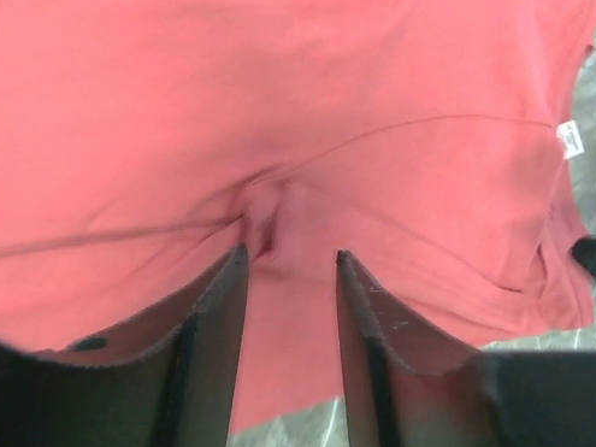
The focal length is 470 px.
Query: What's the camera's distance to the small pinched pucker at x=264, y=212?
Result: 25.0 centimetres
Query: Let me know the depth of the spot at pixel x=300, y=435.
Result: 28.2 centimetres
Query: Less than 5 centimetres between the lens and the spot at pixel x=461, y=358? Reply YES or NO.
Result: NO
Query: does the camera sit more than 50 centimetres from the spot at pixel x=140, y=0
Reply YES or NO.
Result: NO
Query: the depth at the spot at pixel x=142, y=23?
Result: 21.7 centimetres
